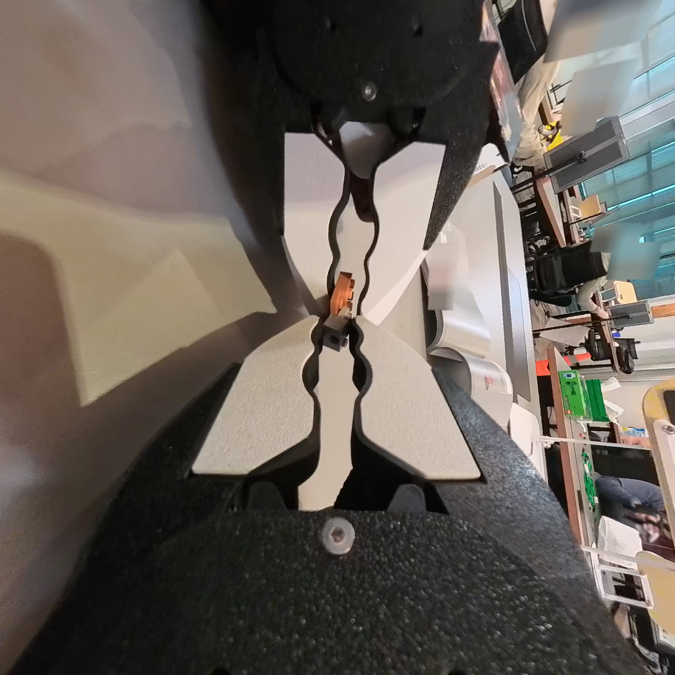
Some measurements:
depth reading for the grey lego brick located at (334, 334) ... 14 cm
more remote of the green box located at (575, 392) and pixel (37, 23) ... the green box located at (575, 392)
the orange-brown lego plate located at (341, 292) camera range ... 14 cm
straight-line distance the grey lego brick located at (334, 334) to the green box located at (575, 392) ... 177 cm
